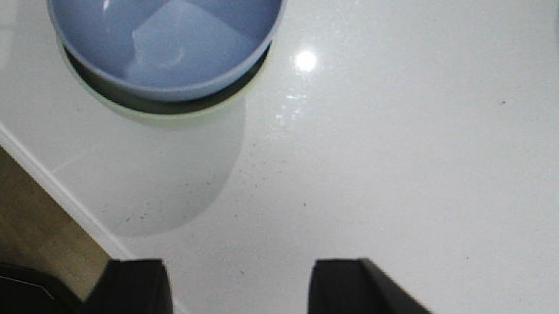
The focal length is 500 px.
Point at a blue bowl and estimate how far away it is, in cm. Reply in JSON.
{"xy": [171, 25], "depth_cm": 34.3}
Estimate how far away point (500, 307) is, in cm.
30.4
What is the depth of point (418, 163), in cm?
33.4
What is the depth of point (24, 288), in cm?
92.3
